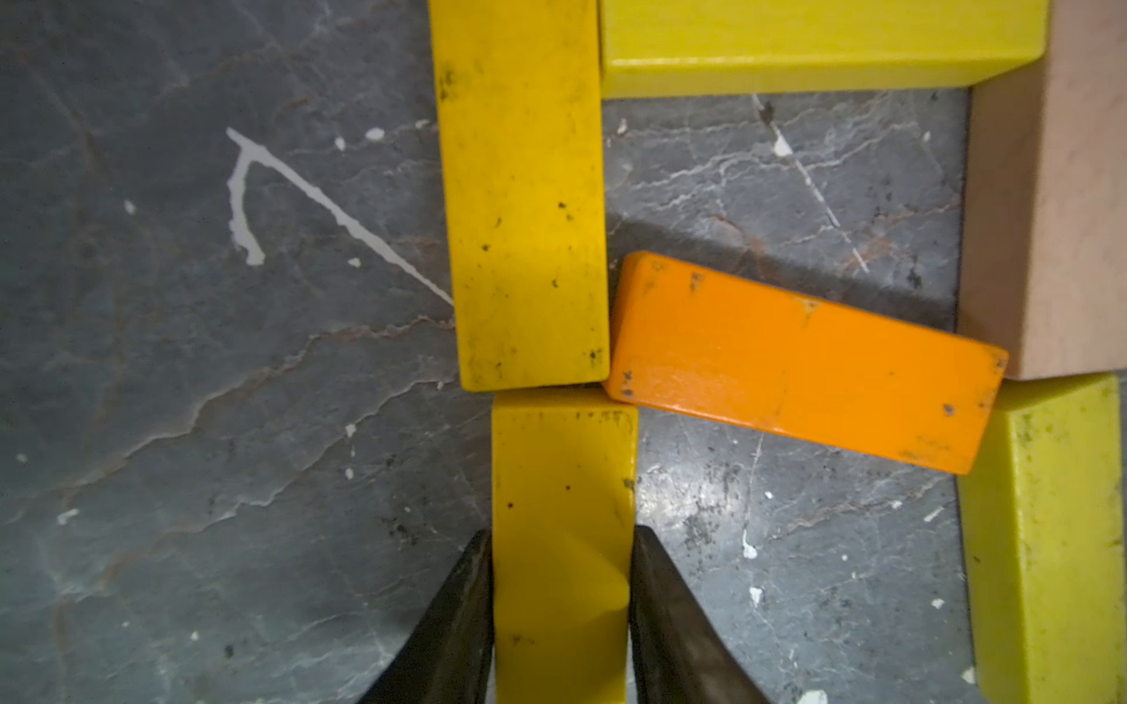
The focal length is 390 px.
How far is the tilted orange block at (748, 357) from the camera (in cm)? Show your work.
Real size: about 8.7 cm
Endpoints: (611, 320), (987, 422)
Size in the image = sqrt((987 - 611)^2 + (422 - 320)^2) = 390 px
Depth = focal length * real size / size in the image = 390 * 8.7 / 390 = 8.7 cm
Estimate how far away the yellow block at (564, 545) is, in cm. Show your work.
Real size: about 2.8 cm
Endpoints: (492, 545), (631, 546)
Size in the image = sqrt((631 - 492)^2 + (546 - 545)^2) = 139 px
Depth = focal length * real size / size in the image = 390 * 2.8 / 139 = 7.9 cm
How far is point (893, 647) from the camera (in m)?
0.109
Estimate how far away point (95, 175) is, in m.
0.078
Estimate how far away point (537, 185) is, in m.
0.071
